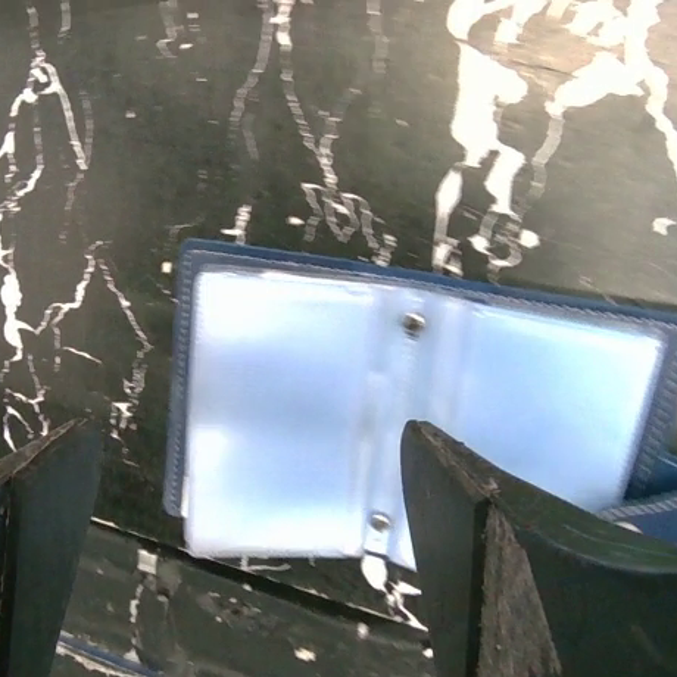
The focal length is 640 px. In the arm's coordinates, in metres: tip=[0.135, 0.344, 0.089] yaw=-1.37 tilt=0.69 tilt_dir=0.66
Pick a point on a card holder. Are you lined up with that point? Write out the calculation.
Card holder: at (331, 349)
Where the gripper would land if it went straight down: (322, 363)
Gap right in the picture ~ 0.003 m
Gap up in the picture ~ 0.005 m
Picture right, in the arm's axes = (cos(yaw), sin(yaw)) = (cos(-1.37), sin(-1.37)) = (0.199, -0.980)
Picture up, in the arm's axes = (-sin(yaw), cos(yaw)) = (0.980, 0.199)
Move = gap right * picture right + gap up * picture up = 0.003 * (0.199, -0.980) + 0.005 * (0.980, 0.199) = (0.005, -0.002) m
Target = tip + move = (0.135, 0.344) + (0.005, -0.002) = (0.140, 0.342) m
Distance to move = sqrt(0.005**2 + (-0.002)**2) = 0.005 m
Lined up (within 0.02 m)? 0.005 < 0.02, so yes
